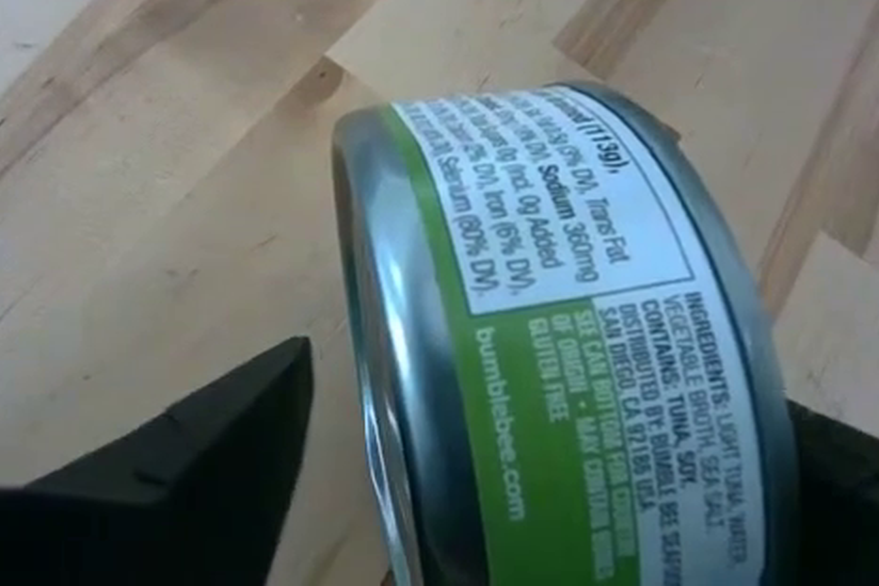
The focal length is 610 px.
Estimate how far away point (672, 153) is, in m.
0.065
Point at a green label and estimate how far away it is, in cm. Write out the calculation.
Location: (608, 415)
Endpoints: (459, 369), (723, 309)
Size in pixels = √((723 − 459)² + (369 − 309)²) = 271 px
Physical size ≈ 2.5 cm
Depth = focal length × physical size ÷ size in pixels = 610 × 2.5 ÷ 271 = 5.6 cm
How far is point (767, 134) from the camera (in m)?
0.170
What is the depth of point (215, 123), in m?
0.146
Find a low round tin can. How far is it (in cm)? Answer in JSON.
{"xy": [580, 441], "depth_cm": 5.2}
